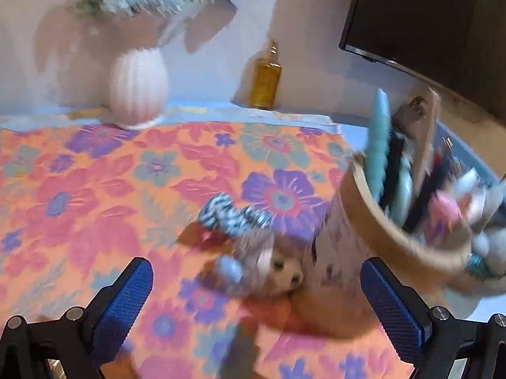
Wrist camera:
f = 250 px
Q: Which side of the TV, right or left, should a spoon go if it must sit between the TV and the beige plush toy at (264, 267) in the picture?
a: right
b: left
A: b: left
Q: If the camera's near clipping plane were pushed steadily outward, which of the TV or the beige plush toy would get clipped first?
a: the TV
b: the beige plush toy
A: b: the beige plush toy
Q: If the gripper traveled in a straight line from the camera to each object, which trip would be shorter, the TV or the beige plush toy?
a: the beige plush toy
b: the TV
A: a: the beige plush toy
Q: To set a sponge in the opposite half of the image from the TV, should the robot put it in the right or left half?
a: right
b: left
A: b: left
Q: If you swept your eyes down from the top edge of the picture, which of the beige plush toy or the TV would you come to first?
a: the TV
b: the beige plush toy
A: a: the TV
